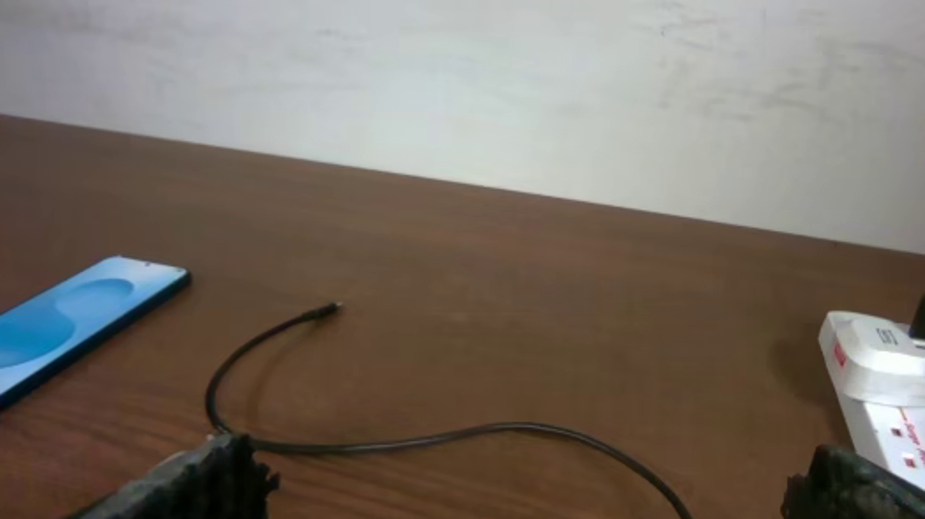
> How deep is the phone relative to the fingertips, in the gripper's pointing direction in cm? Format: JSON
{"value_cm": 23.4}
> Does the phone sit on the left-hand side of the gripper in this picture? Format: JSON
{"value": true}
